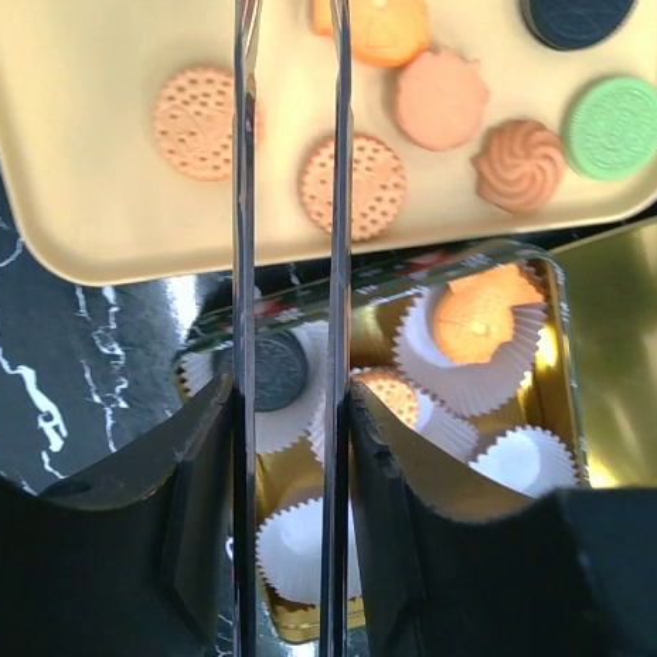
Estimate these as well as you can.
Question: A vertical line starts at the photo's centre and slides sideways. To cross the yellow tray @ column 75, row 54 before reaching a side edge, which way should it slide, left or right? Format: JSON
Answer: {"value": "left"}

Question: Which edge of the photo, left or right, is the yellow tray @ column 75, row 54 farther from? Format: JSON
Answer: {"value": "right"}

